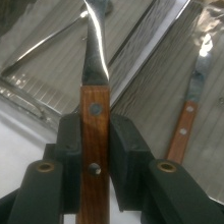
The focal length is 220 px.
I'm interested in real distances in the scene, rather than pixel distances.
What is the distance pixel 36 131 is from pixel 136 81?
12.3 centimetres

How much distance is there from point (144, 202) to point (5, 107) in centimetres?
22.6

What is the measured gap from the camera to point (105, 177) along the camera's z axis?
0.085 metres

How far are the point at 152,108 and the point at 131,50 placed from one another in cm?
6.7

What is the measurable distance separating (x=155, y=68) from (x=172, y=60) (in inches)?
0.96

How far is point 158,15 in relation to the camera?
268 millimetres

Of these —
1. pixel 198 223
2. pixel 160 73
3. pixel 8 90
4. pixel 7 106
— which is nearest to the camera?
pixel 198 223

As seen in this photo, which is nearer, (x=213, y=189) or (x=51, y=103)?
(x=213, y=189)

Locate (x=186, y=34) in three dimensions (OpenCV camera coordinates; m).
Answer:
(0.093, -0.099, 0.302)

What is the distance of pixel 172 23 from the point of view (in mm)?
291

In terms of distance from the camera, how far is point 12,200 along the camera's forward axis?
6.0 centimetres

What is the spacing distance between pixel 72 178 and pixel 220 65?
265 millimetres

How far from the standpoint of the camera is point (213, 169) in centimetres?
23.0

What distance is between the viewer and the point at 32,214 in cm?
4.7

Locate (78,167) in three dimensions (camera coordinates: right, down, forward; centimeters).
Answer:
(-1.1, 1.8, 6.9)

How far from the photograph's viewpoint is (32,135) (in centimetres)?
23.7

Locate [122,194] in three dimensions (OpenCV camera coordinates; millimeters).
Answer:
(3, 27, 74)

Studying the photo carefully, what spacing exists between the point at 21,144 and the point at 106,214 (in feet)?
0.583

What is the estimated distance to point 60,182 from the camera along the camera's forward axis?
59mm

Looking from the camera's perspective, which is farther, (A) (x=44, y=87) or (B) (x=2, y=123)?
(A) (x=44, y=87)

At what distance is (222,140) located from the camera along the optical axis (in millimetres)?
243

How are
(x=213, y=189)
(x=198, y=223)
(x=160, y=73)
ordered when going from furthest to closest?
(x=160, y=73)
(x=213, y=189)
(x=198, y=223)

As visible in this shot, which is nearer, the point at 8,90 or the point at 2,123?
the point at 8,90
